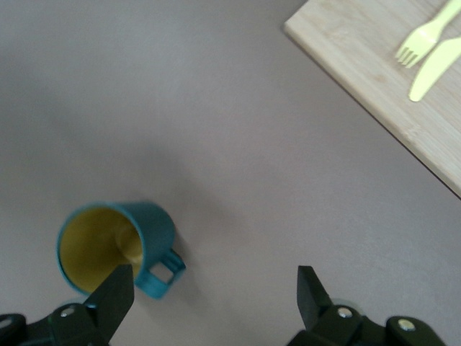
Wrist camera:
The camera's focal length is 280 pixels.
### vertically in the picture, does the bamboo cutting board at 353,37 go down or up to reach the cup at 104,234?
down

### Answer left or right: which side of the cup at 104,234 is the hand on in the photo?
right

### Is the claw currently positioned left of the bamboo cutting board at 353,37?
yes

